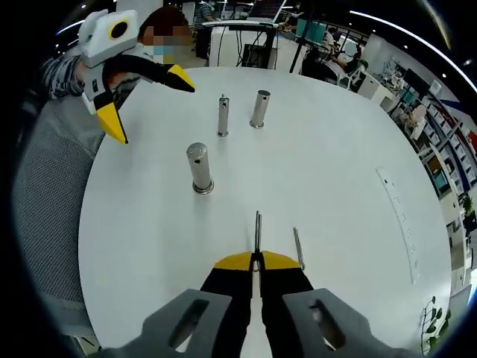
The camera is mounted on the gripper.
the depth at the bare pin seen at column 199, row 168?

Approximately 147 millimetres.

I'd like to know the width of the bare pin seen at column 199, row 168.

Approximately 19 millimetres.

